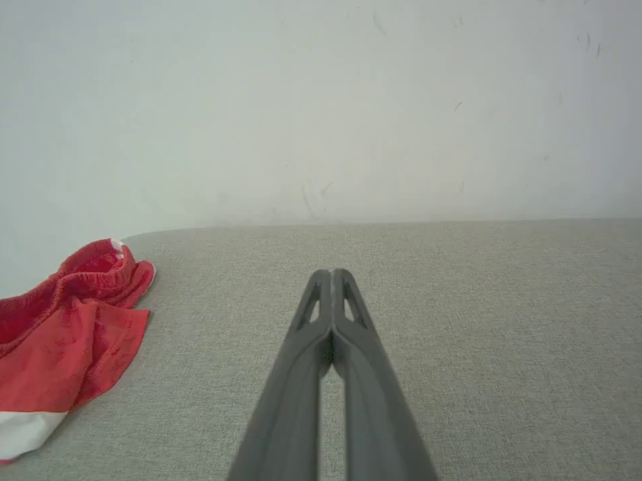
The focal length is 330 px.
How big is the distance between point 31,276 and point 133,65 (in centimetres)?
58.0

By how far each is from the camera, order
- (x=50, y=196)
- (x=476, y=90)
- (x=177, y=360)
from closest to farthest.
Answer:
(x=177, y=360), (x=476, y=90), (x=50, y=196)

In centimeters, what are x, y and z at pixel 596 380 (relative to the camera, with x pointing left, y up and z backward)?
(-19.7, -10.0, -21.1)

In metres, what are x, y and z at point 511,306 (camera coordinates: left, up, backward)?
(-0.170, -0.059, -0.277)

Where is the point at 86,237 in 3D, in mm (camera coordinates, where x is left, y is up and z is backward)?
(471, 6, -685)

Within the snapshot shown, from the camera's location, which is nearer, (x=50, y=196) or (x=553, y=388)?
(x=553, y=388)

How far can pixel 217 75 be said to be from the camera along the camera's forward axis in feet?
1.61

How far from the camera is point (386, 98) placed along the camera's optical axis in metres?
0.48

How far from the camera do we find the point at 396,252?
37.4 centimetres

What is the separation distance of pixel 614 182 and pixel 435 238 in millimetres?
384

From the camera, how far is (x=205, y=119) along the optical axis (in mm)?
530

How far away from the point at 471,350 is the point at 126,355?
11.08 inches

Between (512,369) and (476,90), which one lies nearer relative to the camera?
(512,369)

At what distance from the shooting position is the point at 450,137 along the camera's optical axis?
505 mm

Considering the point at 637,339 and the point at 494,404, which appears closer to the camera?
the point at 494,404

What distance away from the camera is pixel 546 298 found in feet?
0.93

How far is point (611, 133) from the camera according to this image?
18.59 inches

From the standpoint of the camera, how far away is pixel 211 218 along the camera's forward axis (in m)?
0.63

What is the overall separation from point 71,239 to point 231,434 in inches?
26.32

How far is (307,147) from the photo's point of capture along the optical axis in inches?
21.20

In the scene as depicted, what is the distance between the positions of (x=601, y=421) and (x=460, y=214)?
428 millimetres

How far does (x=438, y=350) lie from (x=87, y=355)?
0.27m

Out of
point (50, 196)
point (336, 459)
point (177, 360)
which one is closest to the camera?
point (336, 459)
